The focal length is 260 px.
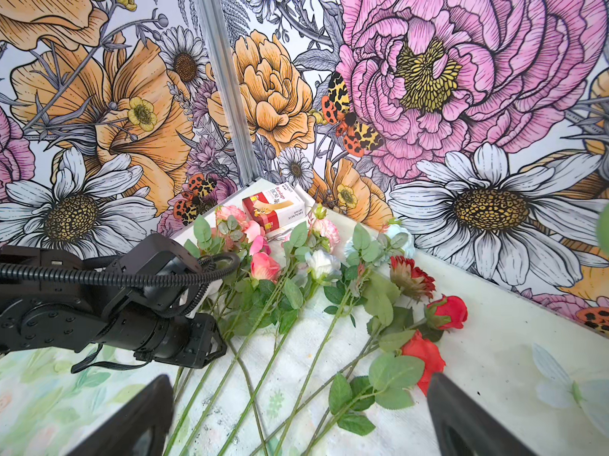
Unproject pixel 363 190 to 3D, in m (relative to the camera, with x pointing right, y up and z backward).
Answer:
(0.136, 0.079, -0.598)

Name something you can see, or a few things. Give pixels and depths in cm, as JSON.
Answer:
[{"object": "maroon bloom", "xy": [412, 279], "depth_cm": 43.5}, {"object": "white rose", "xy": [321, 262], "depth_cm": 47.6}]

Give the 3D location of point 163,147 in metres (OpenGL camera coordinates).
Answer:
(-0.331, 0.175, -0.595)

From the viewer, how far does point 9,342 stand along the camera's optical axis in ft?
0.644

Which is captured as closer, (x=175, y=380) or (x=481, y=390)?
(x=481, y=390)

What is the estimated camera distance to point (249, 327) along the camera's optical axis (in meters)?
0.443

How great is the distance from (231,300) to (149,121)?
0.407 metres

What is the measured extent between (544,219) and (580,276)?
10.4cm

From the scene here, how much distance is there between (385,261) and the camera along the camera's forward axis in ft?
1.727

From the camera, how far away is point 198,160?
0.674 meters

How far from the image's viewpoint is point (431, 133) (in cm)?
44.0

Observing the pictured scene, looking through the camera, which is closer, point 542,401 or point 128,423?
point 128,423

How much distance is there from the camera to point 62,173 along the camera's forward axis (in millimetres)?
471

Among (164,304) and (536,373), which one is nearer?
(164,304)

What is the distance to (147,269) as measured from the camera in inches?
9.81

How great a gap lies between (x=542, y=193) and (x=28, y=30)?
803 mm

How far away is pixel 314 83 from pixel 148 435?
56.3 centimetres

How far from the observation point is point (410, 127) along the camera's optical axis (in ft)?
1.498
